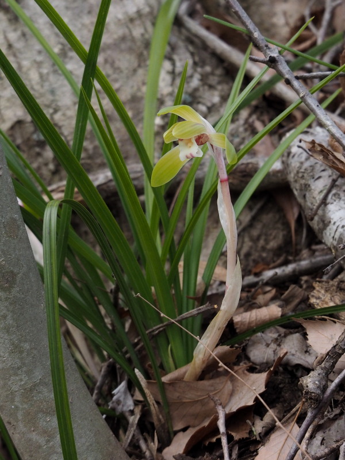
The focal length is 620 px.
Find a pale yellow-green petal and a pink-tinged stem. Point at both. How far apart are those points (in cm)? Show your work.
Pale yellow-green petal: pixel (183, 112), depth ~ 36.2 cm
Pink-tinged stem: pixel (228, 212), depth ~ 38.0 cm
Gap in the image plane ~ 6.4 cm
Depth gap = 38.0 - 36.2 = 1.8 cm
Distance = sqrt(gap in the image plane**2 + depth gap**2) = sqrt(6.4**2 + 1.8**2) = 6.6 cm
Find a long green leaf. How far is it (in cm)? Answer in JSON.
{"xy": [119, 280], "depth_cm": 40.8}
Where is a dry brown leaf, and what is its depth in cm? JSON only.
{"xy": [192, 399], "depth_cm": 43.8}
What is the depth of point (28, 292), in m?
0.358
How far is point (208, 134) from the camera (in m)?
0.362
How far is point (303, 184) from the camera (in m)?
0.530
